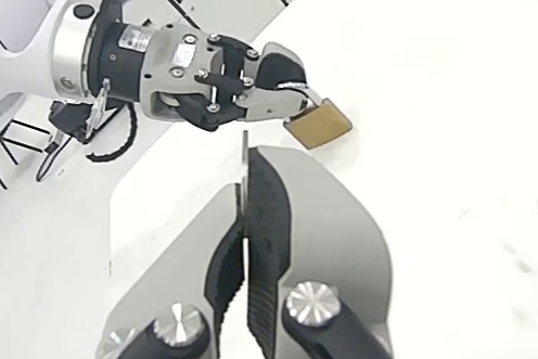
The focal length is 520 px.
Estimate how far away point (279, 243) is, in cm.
10.3
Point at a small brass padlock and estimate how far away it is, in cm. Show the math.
Position in the image: (320, 123)
Endpoints: (296, 140), (342, 113)
Size in pixels = √((342 - 296)² + (140 - 113)²) = 53 px
Physical size ≈ 4.2 cm
Depth = focal length · physical size / size in pixels = 520 · 4.2 / 53 = 41.2 cm
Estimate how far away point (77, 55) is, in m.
0.357
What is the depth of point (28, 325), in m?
2.698
